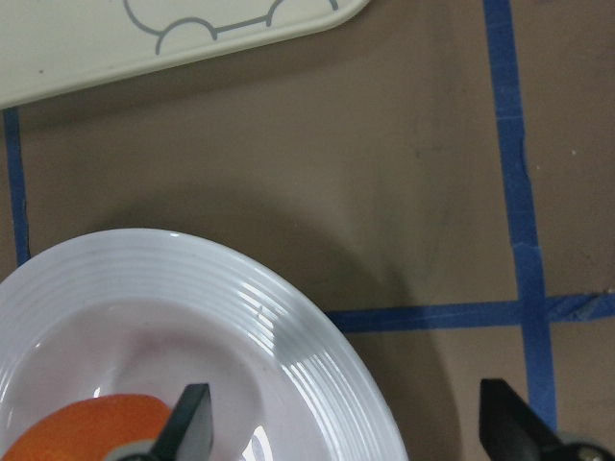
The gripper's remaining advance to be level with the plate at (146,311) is 3.6 cm.
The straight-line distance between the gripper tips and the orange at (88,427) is 9.8 cm.
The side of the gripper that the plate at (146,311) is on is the left.
